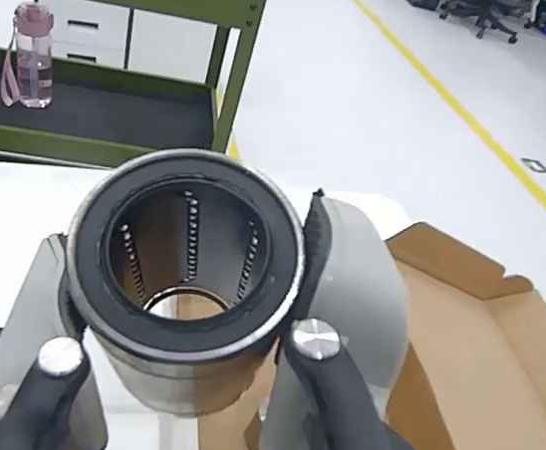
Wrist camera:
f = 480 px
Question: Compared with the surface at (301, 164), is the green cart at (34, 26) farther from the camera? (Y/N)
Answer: N

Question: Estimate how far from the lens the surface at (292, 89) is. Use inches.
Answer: Estimated at 87.6 inches.

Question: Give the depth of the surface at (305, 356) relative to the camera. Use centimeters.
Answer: Roughly 8.7 centimeters.

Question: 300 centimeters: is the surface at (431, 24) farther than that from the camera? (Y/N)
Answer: Y

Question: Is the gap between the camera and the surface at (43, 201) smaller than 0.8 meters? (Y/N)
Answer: Y

